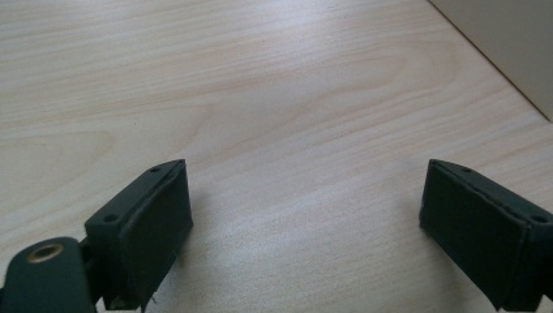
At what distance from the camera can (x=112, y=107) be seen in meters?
0.133

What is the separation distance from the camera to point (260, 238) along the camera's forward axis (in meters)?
0.104

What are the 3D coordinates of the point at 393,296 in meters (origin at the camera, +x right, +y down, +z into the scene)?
(0.039, 0.047, 0.095)

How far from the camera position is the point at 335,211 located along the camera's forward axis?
10.9cm

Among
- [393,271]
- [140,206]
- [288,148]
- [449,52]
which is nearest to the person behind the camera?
[140,206]

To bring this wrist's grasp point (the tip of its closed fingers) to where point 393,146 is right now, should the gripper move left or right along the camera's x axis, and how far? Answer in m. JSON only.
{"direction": "right", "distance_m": 0.041}

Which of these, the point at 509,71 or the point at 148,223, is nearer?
the point at 148,223

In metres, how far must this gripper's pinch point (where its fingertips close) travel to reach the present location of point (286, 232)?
0.023

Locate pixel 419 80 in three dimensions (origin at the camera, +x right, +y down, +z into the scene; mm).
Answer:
(71, -38, 141)

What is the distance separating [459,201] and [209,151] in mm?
91

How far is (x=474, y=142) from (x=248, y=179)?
0.100 m

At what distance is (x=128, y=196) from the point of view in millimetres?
71

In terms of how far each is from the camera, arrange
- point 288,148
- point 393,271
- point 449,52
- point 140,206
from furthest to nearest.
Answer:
point 449,52, point 288,148, point 393,271, point 140,206

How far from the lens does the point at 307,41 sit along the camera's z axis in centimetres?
15.4

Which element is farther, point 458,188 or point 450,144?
point 450,144

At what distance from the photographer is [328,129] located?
127 millimetres

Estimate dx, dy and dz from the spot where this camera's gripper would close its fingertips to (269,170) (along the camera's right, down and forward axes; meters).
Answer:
(-0.013, -0.002, 0.004)

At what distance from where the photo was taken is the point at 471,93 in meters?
0.137

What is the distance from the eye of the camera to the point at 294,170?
11.7 centimetres

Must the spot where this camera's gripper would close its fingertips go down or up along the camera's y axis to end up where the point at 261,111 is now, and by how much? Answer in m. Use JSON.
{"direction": "up", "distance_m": 0.028}

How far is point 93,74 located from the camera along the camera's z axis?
0.468ft

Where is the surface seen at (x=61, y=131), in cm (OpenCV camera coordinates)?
(-9.7, -1.2, 12.7)

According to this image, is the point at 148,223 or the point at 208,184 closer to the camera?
the point at 148,223

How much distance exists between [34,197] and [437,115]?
0.576 ft

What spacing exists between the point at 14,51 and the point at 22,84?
0.088 feet

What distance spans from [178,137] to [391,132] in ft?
0.312

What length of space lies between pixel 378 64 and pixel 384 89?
0.017m
